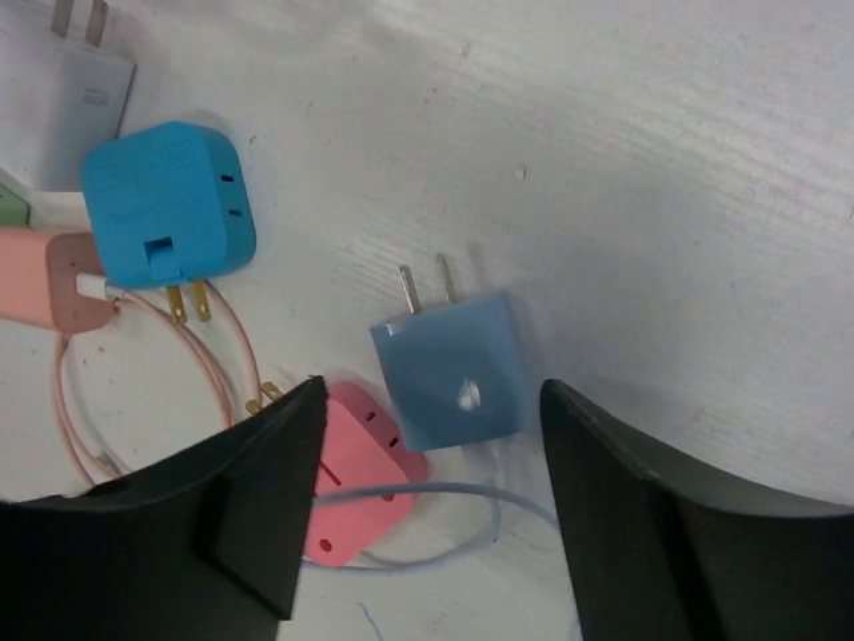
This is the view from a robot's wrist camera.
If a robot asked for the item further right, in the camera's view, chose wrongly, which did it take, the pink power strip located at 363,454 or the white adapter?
the white adapter
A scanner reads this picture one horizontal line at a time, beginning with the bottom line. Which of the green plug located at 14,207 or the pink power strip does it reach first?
the pink power strip
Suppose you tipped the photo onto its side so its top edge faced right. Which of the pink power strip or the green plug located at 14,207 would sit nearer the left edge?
the pink power strip
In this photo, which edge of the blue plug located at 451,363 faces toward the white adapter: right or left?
left
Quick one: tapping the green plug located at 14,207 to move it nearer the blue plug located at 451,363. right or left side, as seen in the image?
left
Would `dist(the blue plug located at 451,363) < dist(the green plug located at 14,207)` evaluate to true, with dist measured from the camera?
yes
